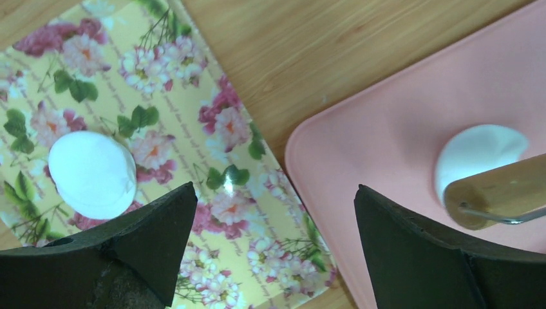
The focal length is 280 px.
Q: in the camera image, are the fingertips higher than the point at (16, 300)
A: Yep
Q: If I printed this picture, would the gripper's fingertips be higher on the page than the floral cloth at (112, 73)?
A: Nope
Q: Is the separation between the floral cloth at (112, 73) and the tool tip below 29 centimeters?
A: Yep
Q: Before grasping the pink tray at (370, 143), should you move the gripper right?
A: Yep
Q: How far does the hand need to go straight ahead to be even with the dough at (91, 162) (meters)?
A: 0.056
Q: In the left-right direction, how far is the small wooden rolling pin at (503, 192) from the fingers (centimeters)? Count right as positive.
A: +12.8
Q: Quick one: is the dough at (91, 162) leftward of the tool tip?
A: Yep
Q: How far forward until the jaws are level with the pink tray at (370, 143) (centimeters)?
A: 8.2
